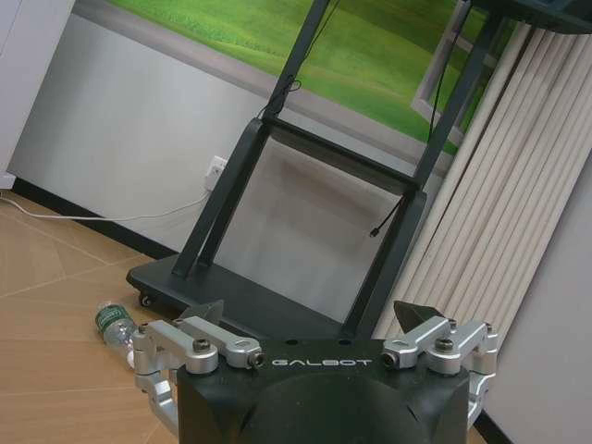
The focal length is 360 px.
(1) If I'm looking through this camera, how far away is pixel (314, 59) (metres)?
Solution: About 1.267 m.
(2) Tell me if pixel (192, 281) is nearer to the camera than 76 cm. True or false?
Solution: False.
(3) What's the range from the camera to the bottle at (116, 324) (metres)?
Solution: About 0.685 m.
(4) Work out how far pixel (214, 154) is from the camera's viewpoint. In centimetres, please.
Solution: About 129.8 cm.
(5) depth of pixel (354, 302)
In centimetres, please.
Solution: About 118.2 cm.
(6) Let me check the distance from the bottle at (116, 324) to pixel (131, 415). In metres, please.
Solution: About 0.193 m.
